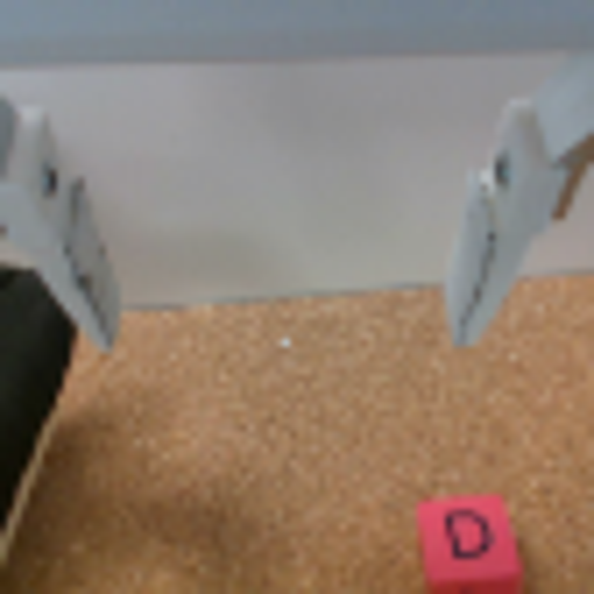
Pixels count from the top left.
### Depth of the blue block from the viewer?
No blue block in view, so I can't say.

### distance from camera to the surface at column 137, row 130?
38 cm

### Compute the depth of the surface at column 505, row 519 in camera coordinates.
28 cm

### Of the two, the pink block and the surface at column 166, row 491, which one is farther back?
the surface at column 166, row 491

